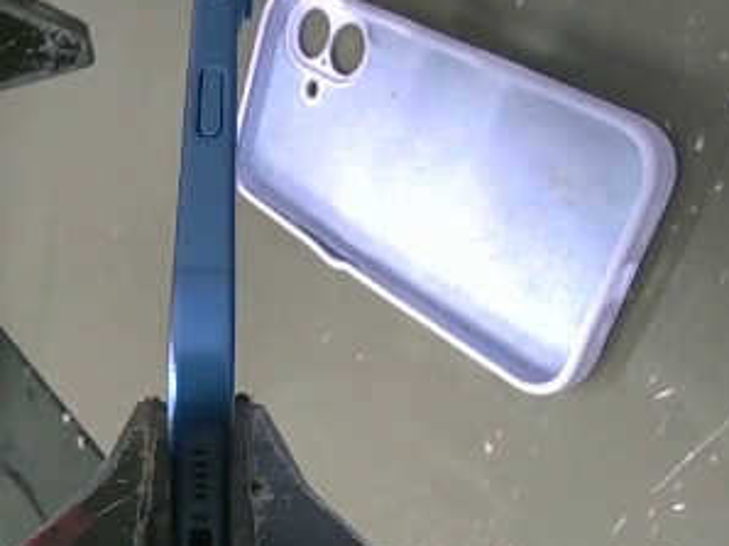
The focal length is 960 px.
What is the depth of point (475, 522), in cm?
28.2
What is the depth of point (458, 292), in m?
0.278
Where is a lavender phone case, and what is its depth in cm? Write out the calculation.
Position in the image: (483, 192)
Endpoints: (382, 295), (488, 55)
Size in the image = √((488 - 382)² + (295 - 55)²) = 262 px
Real size ≈ 7.6 cm
Distance = focal length · real size / size in the image = 960 · 7.6 / 262 = 27.8 cm
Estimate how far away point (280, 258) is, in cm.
34.2
